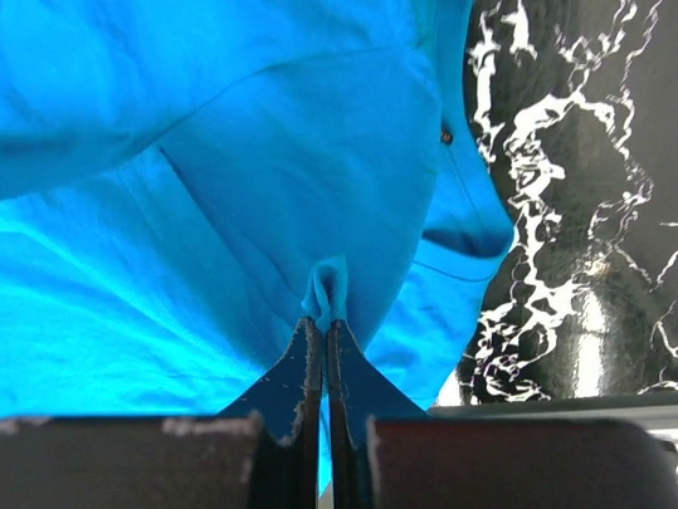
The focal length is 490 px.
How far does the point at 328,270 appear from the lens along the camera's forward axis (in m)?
0.158

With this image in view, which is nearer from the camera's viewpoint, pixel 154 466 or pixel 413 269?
pixel 154 466

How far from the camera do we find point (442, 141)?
232mm

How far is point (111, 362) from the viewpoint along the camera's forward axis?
35.2cm

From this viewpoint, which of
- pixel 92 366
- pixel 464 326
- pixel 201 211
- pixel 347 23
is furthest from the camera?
pixel 92 366

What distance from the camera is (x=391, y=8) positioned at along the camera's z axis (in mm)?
197

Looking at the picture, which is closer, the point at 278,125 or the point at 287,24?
the point at 287,24

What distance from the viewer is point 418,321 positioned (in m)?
0.296

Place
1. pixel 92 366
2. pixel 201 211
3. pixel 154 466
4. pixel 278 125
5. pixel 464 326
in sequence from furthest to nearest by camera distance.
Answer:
pixel 92 366 → pixel 464 326 → pixel 201 211 → pixel 278 125 → pixel 154 466

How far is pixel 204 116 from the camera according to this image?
23.7 cm

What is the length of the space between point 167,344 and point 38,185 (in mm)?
136

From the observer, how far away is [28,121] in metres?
0.246

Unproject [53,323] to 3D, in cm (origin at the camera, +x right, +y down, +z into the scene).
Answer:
(-19.6, 4.7, 33.1)

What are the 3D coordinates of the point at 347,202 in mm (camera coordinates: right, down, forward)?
(4, -26, 252)

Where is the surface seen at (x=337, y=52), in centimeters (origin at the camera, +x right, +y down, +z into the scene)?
(-0.1, -8.6, 20.9)

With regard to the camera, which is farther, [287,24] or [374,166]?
[374,166]

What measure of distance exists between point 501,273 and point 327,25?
16.3 cm

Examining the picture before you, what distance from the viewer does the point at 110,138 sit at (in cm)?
25.0

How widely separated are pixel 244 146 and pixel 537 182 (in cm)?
14.6

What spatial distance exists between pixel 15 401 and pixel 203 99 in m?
0.319

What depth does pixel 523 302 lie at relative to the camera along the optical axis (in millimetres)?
293

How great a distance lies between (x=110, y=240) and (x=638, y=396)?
13.87 inches

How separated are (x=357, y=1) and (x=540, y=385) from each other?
26.8cm
